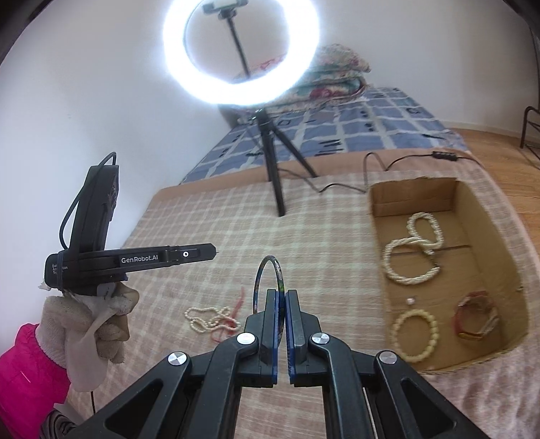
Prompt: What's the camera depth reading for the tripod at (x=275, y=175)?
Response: The distance between the lens and the tripod at (x=275, y=175) is 16.1 in.

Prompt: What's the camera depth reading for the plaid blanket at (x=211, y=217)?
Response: The distance between the lens and the plaid blanket at (x=211, y=217) is 19.4 in.

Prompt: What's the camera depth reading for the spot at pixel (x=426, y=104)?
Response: The distance between the lens and the spot at pixel (x=426, y=104) is 43.9 in.

